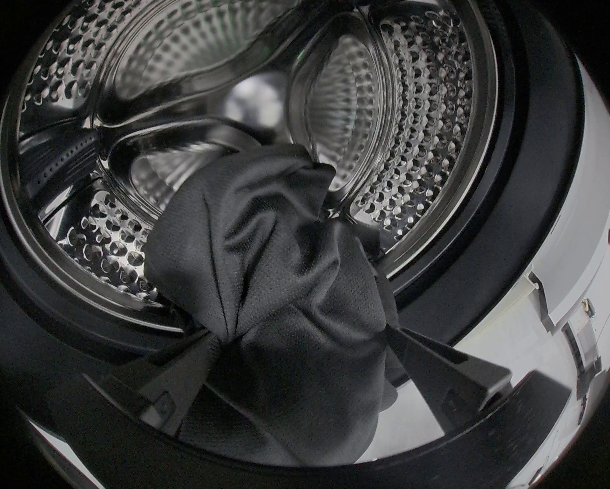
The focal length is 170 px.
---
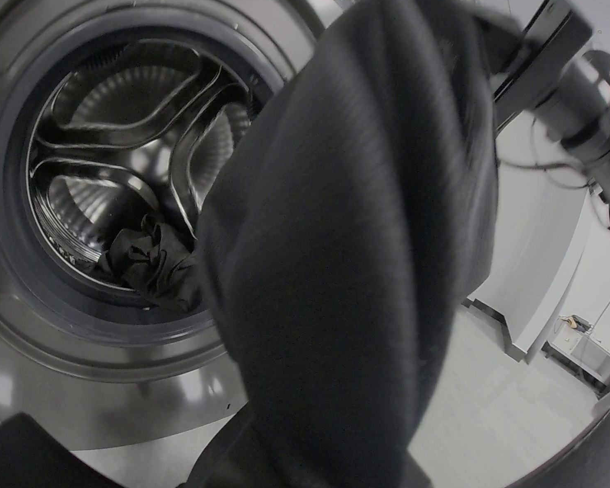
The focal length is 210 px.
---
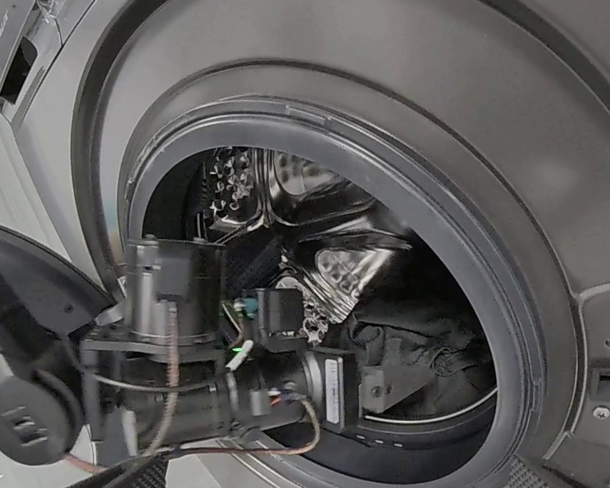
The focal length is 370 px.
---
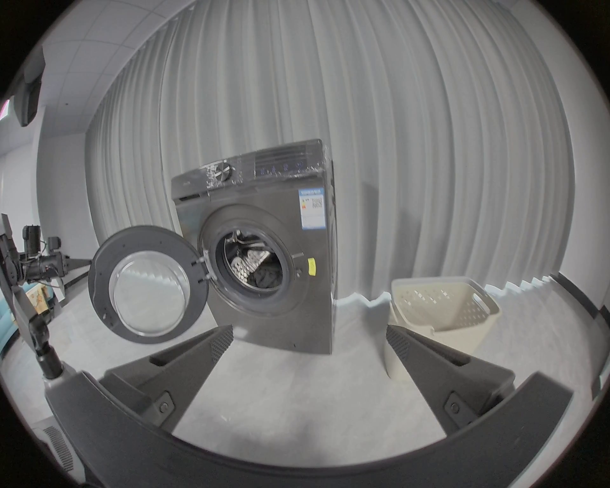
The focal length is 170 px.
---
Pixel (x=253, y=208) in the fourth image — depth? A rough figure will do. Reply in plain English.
Roughly 48 cm.
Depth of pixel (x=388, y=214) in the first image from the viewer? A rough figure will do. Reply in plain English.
It's roughly 26 cm from the lens.
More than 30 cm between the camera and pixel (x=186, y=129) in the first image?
no
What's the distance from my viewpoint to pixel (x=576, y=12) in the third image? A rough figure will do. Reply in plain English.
Roughly 8 cm from the viewpoint.
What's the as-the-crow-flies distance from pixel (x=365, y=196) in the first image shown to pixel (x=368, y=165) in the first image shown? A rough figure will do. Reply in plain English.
That's roughly 7 cm.
